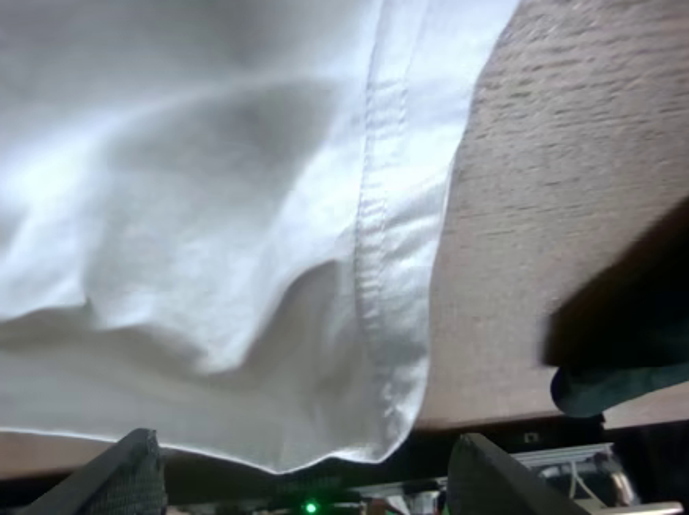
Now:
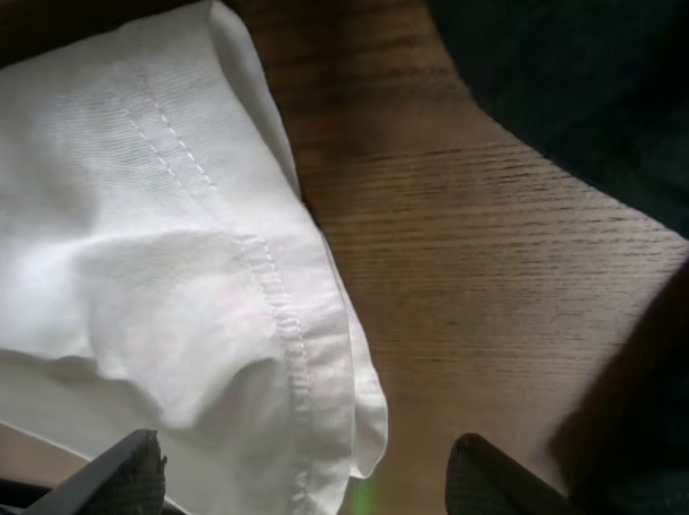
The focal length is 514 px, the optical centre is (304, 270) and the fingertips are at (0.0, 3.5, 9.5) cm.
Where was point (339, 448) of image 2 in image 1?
[414, 348]
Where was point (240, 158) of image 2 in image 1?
out of view
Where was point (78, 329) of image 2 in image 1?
[68, 266]
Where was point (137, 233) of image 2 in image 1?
[230, 90]
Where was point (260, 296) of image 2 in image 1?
[358, 176]
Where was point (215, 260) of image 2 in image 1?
[330, 126]
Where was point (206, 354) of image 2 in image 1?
[272, 268]
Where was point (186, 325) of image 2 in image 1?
[268, 229]
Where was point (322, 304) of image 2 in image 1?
[426, 178]
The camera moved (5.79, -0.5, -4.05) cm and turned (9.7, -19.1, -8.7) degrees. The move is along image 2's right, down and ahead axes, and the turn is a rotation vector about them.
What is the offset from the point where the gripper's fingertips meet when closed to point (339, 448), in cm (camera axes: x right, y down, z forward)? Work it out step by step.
Same point in image 1: (414, 348)
Lens distortion: small
Corrected for the turn = (414, 348) rotated by (-9.7, 19.1, 8.7) degrees = (602, 493)
Disparity in x = 602 - 339 = 263 px
Pixels from centre = 602 - 304 = 298 px
Depth = (focal length * move right - pixels from centre * move ahead) / disparity = (514 * 5.79 - 298 * (-4.05)) / 263 = (2976.06 - (-1206.9)) / 263 = 4182.96 / 263 = 15.9 cm
Right of the camera = (x - centre x) * depth / focal length = (339 - 304) * 15.9 / 514 = 1.1 cm
Down from the camera = (y - centre y) * depth / focal length = (448 - 270) * 15.9 / 514 = 5.5 cm
Offset = (right, down, depth) - fingertips = (1.1, 5.5, 15.9) - (0.0, 3.5, 9.5) = (1.1, 2.0, 6.4) cm
Between the fingers? no
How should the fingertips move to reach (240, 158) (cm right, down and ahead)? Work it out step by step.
Same point in image 1: out of view, so can't triangulate
Depth: about 10.3 cm
Right of the camera = (x - centre x) * depth / focal length = (240 - 304) * 10.3 / 514 = -1.3 cm
Down from the camera = (y - centre y) * depth / focal length = (158 - 270) * 10.3 / 514 = -2.2 cm
Offset = (right, down, depth) - fingertips = (-1.3, -2.2, 10.3) - (0.0, 3.5, 9.5) = (-1.3, -5.7, 0.8) cm
Between the fingers? no
